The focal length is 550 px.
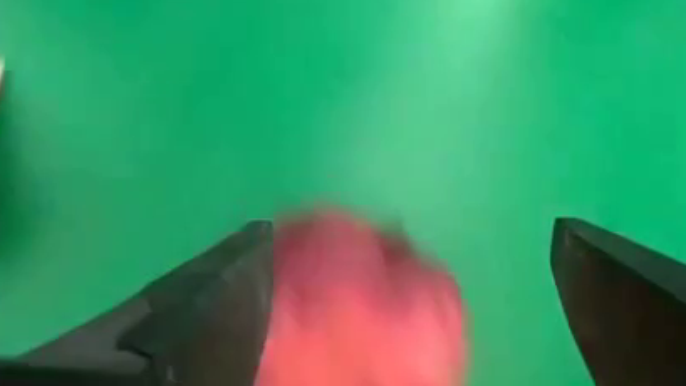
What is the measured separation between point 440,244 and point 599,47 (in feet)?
0.361

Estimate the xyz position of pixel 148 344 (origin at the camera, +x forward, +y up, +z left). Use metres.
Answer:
(0.065, -0.018, 0.023)

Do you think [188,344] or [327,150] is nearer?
[188,344]

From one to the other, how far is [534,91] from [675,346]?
16.1 centimetres

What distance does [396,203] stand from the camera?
0.197 m

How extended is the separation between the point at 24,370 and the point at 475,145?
0.180 metres

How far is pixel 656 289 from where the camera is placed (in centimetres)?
7.3

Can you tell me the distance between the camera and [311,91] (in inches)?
7.83

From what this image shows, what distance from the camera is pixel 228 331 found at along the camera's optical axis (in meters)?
0.087

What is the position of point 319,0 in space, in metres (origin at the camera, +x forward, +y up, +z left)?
(0.205, 0.074, 0.009)

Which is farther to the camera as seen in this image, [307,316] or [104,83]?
[104,83]

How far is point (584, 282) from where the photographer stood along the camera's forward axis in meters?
0.092

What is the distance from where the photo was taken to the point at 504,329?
0.646 feet

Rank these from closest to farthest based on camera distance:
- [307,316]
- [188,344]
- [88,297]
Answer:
[188,344], [307,316], [88,297]

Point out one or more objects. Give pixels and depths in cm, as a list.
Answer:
- green table (490, 56): 21.3 cm
- red apple (354, 349): 12.1 cm

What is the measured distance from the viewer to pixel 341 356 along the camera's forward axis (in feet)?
0.395

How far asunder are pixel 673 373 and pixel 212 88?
163mm

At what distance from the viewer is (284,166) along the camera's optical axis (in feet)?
0.634
